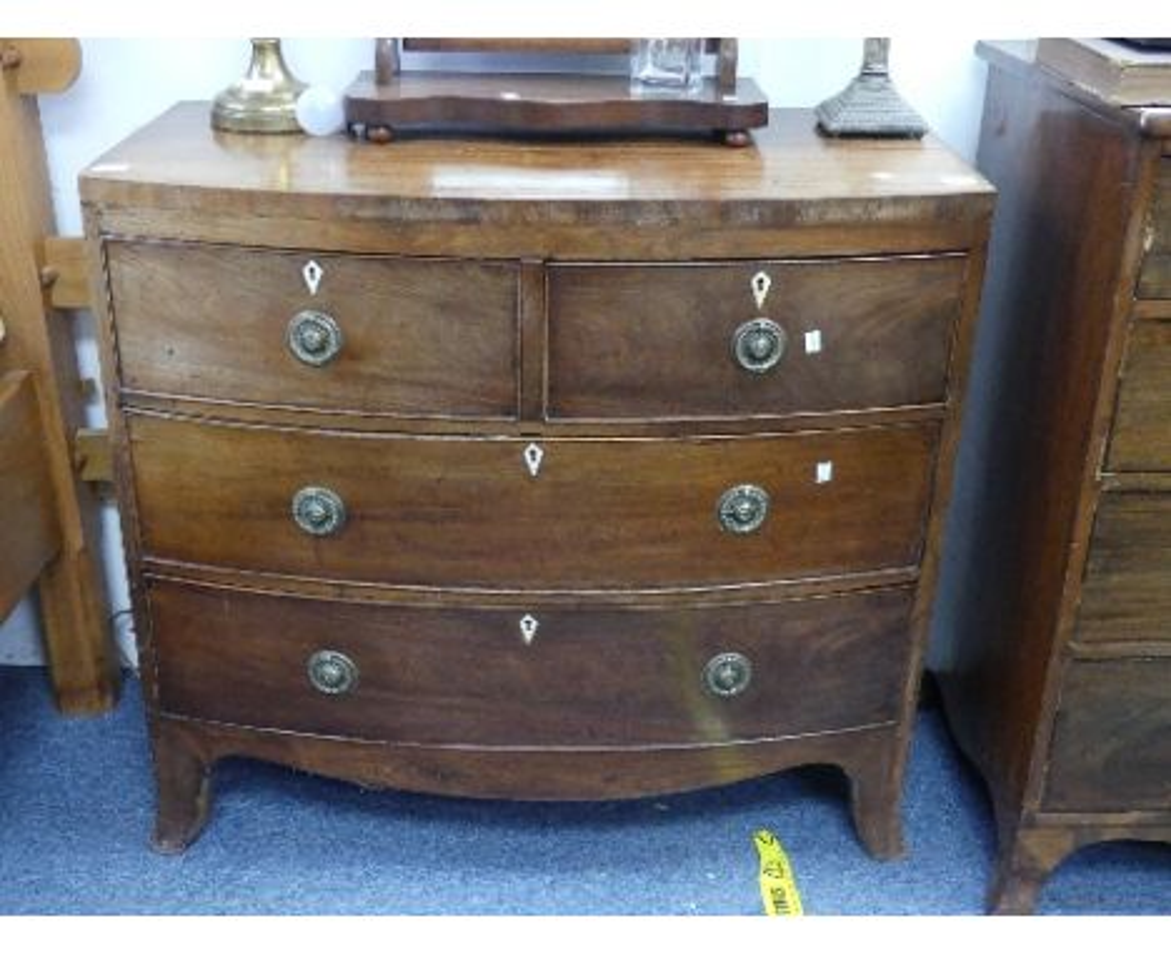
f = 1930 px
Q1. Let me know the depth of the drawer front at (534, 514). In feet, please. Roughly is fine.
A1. 7 feet

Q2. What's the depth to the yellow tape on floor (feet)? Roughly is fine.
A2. 8 feet

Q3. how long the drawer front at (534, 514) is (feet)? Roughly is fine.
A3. 3 feet

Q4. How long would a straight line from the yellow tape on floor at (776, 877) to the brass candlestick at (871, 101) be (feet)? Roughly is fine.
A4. 3 feet

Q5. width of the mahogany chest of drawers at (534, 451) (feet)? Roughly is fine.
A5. 3 feet

